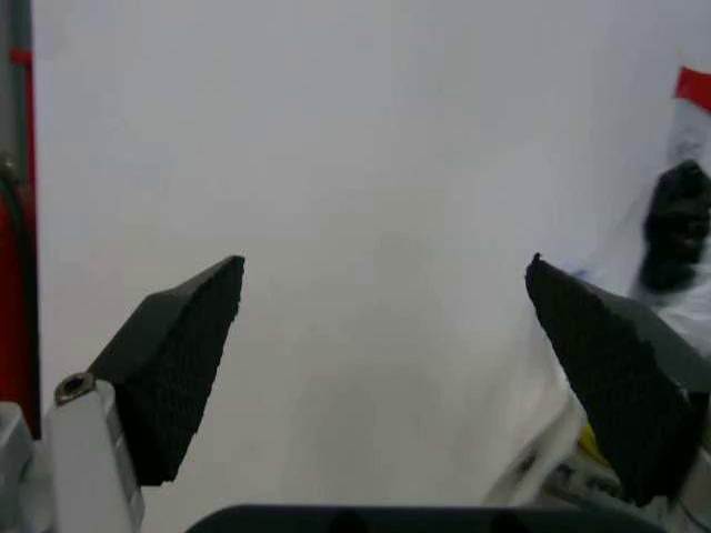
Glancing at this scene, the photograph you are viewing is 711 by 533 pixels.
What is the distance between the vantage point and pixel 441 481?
1.652 feet

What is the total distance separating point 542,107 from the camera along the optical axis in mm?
410

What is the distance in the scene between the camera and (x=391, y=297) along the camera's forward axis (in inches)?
18.22

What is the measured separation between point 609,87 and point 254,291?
1.501ft

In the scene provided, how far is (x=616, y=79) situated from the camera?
15.74 inches

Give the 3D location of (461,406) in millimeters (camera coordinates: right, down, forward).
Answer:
(145, 136, 482)

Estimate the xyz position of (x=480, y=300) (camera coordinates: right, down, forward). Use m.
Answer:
(0.160, 0.028, 0.455)

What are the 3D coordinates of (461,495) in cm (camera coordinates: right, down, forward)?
(15.2, 23.6, 50.4)

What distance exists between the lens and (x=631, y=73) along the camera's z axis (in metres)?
0.40

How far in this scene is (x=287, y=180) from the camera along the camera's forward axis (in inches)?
17.62

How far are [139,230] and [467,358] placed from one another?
0.45m

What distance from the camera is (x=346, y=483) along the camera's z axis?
0.52 m

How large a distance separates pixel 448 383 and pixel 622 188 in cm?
27.0

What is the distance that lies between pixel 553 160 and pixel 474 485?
336 mm

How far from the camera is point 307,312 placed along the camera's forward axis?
0.48 meters

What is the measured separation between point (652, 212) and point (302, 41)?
1.358 feet

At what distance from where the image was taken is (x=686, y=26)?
38.6cm

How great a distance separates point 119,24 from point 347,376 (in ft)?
1.42

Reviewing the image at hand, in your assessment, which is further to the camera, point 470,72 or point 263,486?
point 263,486
